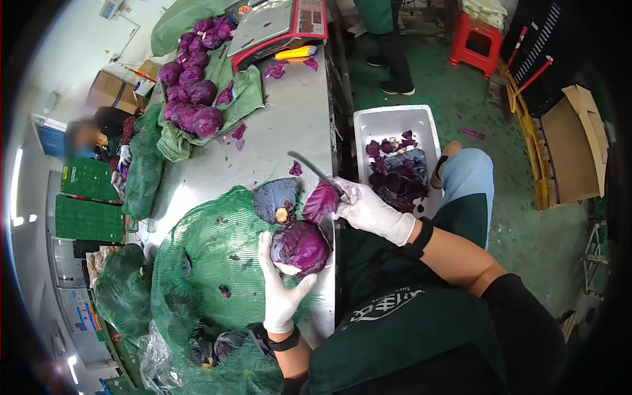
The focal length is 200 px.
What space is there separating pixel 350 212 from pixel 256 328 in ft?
0.942

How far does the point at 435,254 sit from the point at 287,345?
299 mm

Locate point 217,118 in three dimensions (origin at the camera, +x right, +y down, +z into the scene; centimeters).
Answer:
(-28.5, -22.4, 52.7)

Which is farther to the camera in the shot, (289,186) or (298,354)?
(289,186)

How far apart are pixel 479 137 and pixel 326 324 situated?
4.570 feet

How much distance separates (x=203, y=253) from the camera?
533 millimetres

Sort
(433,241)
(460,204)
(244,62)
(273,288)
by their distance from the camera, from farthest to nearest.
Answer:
1. (244,62)
2. (460,204)
3. (273,288)
4. (433,241)

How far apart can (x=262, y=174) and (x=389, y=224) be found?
12.82 inches

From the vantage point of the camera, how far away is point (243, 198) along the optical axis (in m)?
0.463

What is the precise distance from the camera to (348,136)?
1.058m

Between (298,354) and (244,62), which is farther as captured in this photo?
(244,62)

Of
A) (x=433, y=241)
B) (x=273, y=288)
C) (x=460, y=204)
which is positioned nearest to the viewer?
(x=433, y=241)

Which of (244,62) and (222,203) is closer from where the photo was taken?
(222,203)

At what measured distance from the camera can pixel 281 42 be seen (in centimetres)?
46.1

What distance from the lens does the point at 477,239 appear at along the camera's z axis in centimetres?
34.5

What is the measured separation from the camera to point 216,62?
65.5cm

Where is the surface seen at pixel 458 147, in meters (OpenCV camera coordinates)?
(0.632, -0.200, 0.699)

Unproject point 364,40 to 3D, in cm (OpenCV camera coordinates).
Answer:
(42.8, -127.2, 129.3)

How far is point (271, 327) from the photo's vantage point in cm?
29.3

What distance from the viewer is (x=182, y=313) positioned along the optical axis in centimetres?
44.5

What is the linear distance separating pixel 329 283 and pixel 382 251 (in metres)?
0.163

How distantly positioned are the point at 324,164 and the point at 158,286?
0.648 metres

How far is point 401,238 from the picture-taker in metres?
0.281
